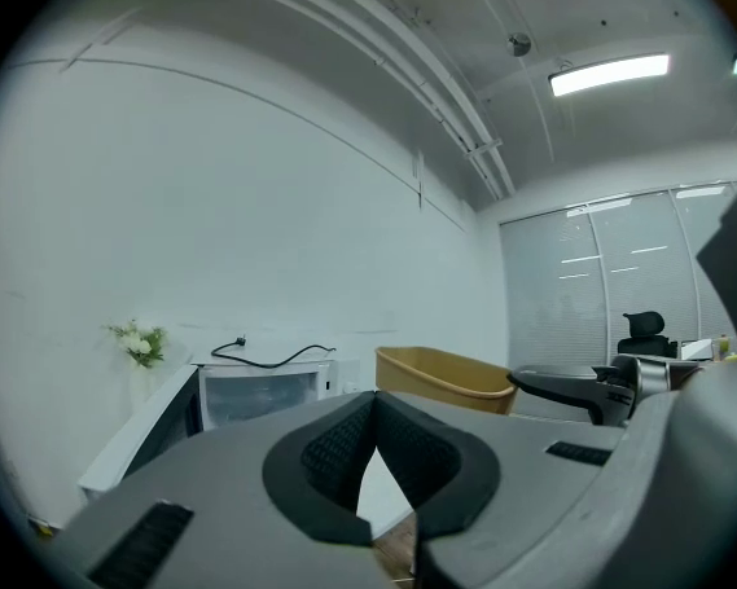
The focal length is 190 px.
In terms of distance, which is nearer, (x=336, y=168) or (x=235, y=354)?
(x=235, y=354)

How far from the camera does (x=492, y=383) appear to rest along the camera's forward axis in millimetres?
192

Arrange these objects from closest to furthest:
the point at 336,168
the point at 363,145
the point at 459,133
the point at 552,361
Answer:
1. the point at 336,168
2. the point at 363,145
3. the point at 459,133
4. the point at 552,361

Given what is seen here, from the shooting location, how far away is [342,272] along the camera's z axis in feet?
3.486

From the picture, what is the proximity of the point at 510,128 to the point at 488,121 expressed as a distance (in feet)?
2.894

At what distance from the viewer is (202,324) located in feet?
2.102

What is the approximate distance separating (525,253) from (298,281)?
2743 millimetres

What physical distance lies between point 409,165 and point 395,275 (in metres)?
1.158

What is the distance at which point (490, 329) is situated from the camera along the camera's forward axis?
2316 mm

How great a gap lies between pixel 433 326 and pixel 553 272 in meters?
1.850

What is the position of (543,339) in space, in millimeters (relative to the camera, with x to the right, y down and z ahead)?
(2110, 570, 1835)

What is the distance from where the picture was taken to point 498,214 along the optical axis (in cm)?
241.9

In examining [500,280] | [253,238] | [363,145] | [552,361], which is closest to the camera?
[253,238]

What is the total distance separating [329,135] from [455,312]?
183.0 cm

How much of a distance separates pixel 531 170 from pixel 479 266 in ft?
5.723

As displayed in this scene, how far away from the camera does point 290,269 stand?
0.888 meters

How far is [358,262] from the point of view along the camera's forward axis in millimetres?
1134

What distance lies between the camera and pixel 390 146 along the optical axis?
1466 millimetres

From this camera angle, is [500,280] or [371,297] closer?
[371,297]

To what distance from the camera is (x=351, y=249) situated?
3.656 feet

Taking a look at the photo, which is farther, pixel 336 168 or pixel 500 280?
pixel 500 280

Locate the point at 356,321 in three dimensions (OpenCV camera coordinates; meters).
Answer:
(-0.066, 0.153, 1.089)

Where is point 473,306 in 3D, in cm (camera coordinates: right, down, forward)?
(124.4, 14.4, 213.4)
